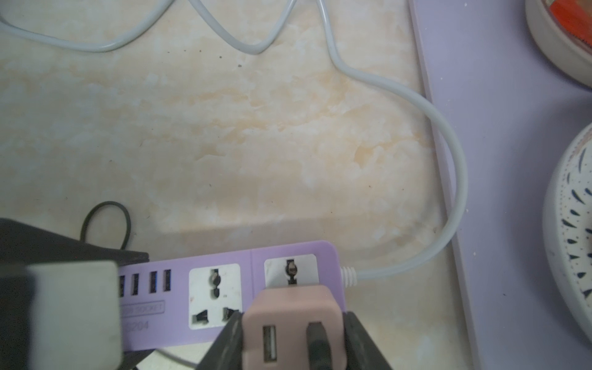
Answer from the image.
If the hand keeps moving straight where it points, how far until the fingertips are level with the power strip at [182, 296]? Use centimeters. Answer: 1.8 cm
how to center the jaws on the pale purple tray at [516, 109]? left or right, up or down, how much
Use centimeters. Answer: 18.9 cm right / 6.7 cm up
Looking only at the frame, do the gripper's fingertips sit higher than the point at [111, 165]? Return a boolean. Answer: false
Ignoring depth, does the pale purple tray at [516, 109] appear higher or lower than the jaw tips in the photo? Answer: higher
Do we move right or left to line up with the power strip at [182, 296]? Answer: left
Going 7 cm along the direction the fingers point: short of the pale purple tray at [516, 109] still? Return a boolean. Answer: true
